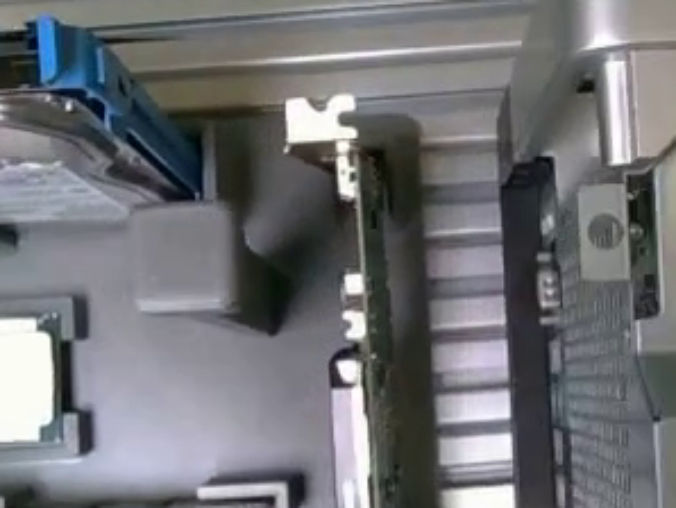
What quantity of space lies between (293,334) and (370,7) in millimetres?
145

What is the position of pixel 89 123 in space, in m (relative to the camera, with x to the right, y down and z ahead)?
(-0.068, -0.036, 0.259)

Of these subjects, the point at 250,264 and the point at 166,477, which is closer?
the point at 250,264

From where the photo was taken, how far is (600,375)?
0.854 ft

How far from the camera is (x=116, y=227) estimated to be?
0.385 metres

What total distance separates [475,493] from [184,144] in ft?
0.596

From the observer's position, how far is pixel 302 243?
1.237ft

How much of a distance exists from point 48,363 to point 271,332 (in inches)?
3.57

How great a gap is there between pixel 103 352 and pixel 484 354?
0.159 metres

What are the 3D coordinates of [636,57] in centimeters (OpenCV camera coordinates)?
(7.1, -4.7, 21.4)

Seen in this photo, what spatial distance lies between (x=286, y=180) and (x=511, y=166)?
0.316 ft

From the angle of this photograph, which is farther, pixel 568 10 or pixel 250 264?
pixel 250 264

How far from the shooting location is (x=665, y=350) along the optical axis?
216mm

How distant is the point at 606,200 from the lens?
22.2 centimetres

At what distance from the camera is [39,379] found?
1.195 feet

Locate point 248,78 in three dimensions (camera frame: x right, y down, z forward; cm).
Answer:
(-3.8, -7.5, 39.8)

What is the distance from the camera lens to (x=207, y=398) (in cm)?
37.1

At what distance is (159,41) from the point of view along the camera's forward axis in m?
0.404

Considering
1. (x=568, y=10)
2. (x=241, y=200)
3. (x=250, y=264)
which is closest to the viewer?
(x=568, y=10)

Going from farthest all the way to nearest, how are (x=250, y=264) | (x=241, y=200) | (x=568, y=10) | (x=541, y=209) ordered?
(x=241, y=200)
(x=541, y=209)
(x=250, y=264)
(x=568, y=10)

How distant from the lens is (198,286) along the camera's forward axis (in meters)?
0.238

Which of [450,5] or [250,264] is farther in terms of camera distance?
[450,5]

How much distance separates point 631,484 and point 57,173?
199 millimetres
